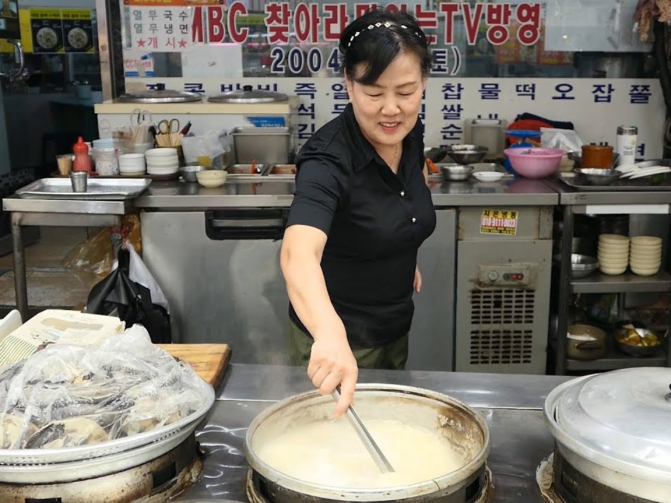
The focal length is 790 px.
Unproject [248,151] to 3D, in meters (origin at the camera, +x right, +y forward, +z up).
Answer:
(-0.48, 4.35, 0.55)

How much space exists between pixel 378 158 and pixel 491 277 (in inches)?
75.0

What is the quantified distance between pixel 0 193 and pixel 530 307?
4.68 m

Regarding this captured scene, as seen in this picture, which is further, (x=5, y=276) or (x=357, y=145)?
(x=5, y=276)

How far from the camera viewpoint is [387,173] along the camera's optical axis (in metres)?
2.05

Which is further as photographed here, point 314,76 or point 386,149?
point 314,76

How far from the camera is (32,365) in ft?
4.75

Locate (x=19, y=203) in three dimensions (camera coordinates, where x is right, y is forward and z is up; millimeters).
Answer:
(-1407, 3570, 213)

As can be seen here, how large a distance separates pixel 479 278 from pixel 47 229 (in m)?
5.06

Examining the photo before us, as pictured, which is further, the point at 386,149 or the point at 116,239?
the point at 116,239

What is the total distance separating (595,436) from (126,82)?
174 inches

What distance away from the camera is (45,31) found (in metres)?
7.36

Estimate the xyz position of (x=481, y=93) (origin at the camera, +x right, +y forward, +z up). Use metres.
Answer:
(0.91, 4.87, 0.99)

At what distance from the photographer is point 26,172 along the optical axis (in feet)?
23.3

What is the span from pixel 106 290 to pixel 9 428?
87.0 inches

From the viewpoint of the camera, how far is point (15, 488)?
1250 mm

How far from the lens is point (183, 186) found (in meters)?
3.94

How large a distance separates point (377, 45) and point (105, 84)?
12.3 ft

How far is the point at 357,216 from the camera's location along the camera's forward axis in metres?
2.04

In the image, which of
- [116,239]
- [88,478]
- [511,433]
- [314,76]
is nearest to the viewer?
[88,478]

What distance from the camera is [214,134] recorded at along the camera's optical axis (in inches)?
165

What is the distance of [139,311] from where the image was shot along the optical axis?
11.4ft

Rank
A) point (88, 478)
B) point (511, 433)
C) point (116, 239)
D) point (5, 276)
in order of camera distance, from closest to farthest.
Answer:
point (88, 478)
point (511, 433)
point (116, 239)
point (5, 276)
